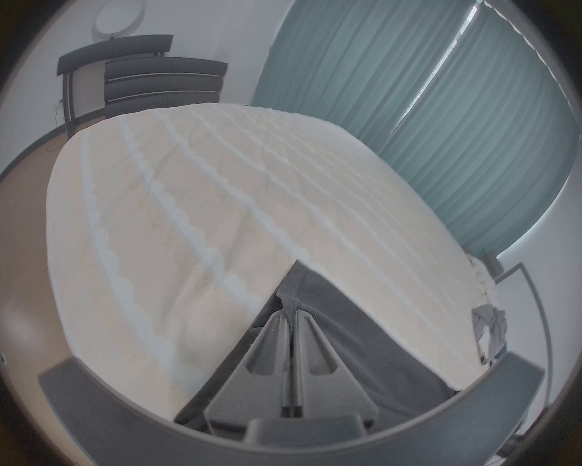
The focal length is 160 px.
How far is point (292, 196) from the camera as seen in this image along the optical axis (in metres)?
0.236

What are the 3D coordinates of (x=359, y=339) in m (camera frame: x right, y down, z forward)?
(0.070, 0.107, 0.133)

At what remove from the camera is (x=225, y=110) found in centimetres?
32.9

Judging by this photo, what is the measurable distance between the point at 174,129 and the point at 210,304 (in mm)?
300

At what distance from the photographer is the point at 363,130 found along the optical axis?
1.222 metres

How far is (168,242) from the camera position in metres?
0.121

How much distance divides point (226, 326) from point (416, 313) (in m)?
0.293

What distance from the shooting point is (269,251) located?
0.165 m

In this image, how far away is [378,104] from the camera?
1.021 meters

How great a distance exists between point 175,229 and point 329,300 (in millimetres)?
166

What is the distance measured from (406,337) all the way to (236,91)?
2.364 meters

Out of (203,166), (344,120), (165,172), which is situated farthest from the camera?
(344,120)

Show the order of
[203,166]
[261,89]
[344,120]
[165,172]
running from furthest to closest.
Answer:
[261,89] → [344,120] → [203,166] → [165,172]

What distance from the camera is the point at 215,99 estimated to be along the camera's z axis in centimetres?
134.6

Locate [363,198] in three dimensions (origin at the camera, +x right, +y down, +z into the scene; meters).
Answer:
(0.175, -0.081, 0.352)

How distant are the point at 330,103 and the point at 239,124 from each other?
4.828 feet

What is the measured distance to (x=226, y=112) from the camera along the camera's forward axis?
0.329m

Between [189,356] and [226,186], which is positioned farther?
[226,186]

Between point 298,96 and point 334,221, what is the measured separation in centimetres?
184.9

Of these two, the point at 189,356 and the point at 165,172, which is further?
the point at 165,172

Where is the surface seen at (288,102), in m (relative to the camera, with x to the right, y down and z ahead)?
(-0.017, -1.482, 1.473)

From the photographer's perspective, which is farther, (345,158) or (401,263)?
(345,158)

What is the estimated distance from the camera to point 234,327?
0.110 meters
